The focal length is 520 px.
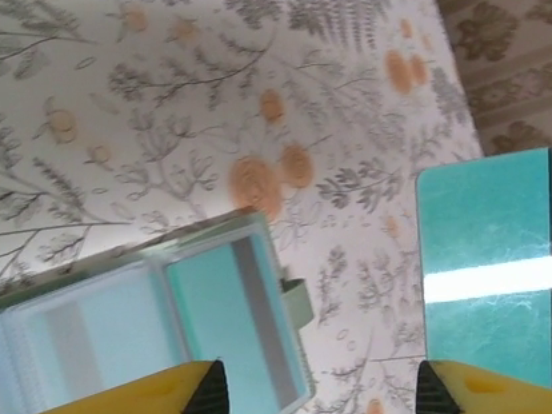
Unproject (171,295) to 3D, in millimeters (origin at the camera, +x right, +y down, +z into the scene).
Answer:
(-44, 37, 222)

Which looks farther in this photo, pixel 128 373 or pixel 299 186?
pixel 299 186

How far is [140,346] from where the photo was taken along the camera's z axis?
8.24 inches

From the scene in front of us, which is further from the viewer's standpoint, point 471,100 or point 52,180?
point 471,100

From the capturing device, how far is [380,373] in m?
0.337

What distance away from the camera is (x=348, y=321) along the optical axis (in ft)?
1.064

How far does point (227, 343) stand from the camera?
238 mm

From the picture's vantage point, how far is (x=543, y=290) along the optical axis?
11.6 cm

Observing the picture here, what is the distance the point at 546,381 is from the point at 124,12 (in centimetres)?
22.7

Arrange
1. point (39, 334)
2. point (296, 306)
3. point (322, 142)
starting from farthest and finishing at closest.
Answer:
point (322, 142) > point (296, 306) > point (39, 334)

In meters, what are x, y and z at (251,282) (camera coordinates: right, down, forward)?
(-0.012, 0.036, 0.253)

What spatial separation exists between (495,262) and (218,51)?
8.40 inches

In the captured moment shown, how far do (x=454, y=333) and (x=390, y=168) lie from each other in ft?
0.944

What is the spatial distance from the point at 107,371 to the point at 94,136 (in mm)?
95

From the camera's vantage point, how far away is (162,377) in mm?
86

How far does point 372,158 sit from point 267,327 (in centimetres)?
17.5

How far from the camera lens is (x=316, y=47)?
355 mm

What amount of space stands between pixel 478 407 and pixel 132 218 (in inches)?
7.25

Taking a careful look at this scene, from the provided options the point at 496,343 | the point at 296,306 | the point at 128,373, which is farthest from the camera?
the point at 296,306

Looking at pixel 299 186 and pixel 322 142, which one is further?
pixel 322 142

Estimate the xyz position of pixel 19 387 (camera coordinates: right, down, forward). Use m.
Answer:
(-0.084, 0.059, 0.177)

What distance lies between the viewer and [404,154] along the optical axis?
1.371 ft

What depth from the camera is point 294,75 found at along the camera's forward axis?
1.086 feet
